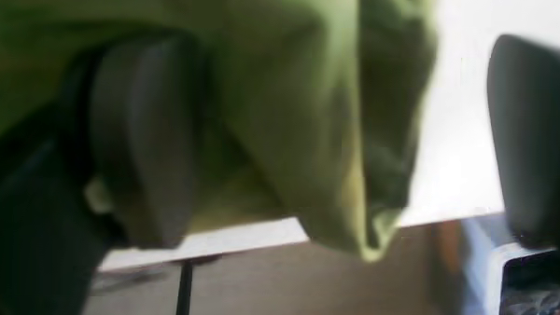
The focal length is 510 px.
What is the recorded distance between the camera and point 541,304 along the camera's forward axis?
903 mm

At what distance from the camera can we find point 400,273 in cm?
117.3

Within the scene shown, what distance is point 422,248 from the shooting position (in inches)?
45.12

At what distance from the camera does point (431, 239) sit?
1136mm

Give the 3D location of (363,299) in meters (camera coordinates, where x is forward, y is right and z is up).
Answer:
(1.198, 0.196, -0.320)

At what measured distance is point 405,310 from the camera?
4.037ft

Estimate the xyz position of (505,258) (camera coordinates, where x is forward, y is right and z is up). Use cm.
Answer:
(78.9, 35.5, -15.8)

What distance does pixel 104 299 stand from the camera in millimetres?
1123

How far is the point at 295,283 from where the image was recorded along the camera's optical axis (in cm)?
115.4

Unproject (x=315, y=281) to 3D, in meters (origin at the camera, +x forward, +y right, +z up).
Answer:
(1.158, 0.084, -0.268)

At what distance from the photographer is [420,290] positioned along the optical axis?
1204 millimetres

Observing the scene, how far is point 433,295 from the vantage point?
1.218m
